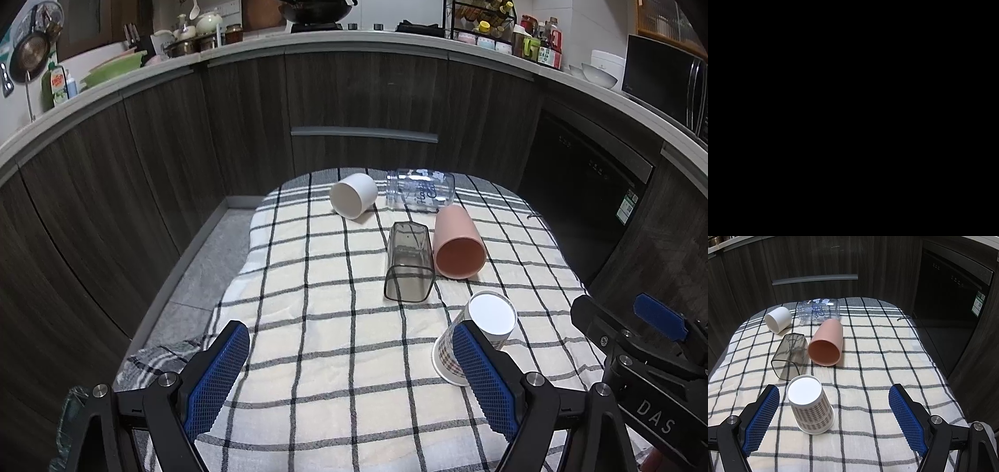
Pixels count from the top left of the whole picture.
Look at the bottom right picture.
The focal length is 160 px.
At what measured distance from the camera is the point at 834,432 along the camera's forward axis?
26.0 cm

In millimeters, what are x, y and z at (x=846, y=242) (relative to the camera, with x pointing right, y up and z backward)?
(-25, 657, -804)

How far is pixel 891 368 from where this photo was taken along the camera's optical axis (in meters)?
0.37

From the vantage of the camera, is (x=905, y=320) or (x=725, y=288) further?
(x=725, y=288)

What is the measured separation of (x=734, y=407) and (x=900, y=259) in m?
1.09

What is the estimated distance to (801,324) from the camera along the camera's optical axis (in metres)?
0.48

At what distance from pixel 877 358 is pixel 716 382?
42.2cm

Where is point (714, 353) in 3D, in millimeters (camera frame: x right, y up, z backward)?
(-954, -14, -828)

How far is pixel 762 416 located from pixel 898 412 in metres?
0.09

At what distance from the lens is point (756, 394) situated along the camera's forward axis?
0.30 m

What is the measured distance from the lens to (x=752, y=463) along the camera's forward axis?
0.20 m

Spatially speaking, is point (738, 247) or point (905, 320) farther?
point (738, 247)

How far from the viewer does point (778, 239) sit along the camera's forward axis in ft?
2.44

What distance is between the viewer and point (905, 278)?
970 mm

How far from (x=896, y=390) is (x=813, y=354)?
0.28 m

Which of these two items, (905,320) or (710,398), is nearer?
(710,398)

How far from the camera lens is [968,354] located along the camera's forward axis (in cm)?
53.0
